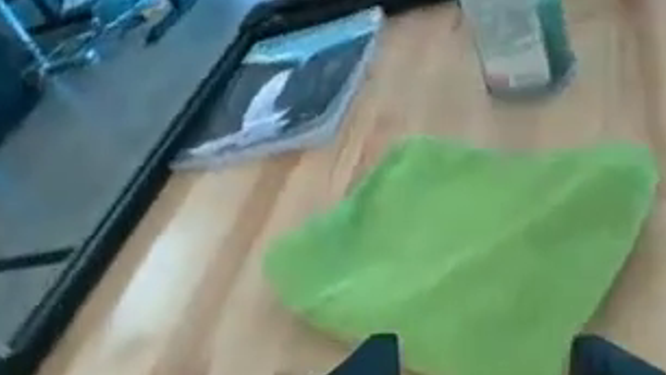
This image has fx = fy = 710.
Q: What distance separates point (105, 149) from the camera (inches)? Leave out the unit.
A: 126.2
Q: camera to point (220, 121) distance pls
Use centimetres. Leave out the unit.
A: 70.2
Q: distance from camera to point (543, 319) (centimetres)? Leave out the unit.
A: 32.6
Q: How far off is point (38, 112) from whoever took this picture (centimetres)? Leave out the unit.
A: 394.0
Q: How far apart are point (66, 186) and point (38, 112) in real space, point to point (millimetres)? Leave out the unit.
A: 1089
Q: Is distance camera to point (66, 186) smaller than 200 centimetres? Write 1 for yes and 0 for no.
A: 0
